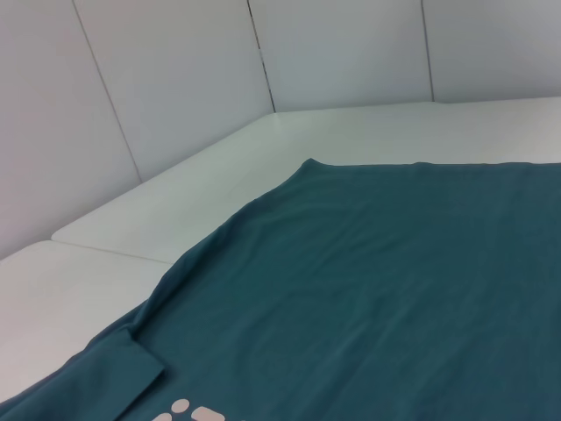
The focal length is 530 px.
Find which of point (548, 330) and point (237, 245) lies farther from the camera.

Point (237, 245)

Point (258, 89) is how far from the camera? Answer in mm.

Roughly 1183 millimeters

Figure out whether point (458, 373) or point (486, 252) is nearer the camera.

Point (458, 373)

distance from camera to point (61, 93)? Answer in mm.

Roughly 862 millimeters

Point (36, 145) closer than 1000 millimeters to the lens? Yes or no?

Yes

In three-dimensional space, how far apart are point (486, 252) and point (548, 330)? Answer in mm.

Roughly 118 millimeters

